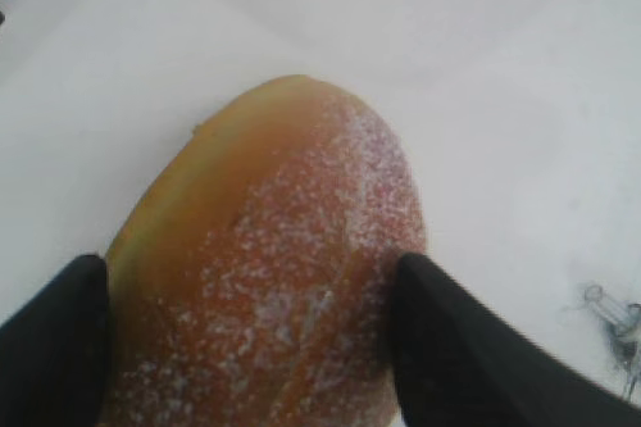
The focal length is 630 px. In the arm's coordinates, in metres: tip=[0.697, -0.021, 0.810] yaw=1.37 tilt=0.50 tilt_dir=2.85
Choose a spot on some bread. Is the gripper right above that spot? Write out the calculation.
Bread: pixel (276, 258)
Spot straight below the gripper: (251, 302)
Error right in the image ≈ 0.003 m
Error up in the image ≈ 0.009 m
Image right, in the arm's axes = (cos(yaw), sin(yaw)) = (cos(1.37), sin(1.37)) = (0.199, 0.980)
Image up, in the arm's axes = (-sin(yaw), cos(yaw)) = (-0.980, 0.199)
Move = error right × image right + error up × image up = 0.003 × (0.199, 0.980) + 0.009 × (-0.980, 0.199) = (-0.008, 0.005) m
Target = tip + move = (0.697, -0.021) + (-0.008, 0.005) = (0.689, -0.016) m
Length of the move = √((-0.008)² + 0.005²) = 0.009 m
Lined up (within 0.02 m)? 0.009 < 0.02, so yes
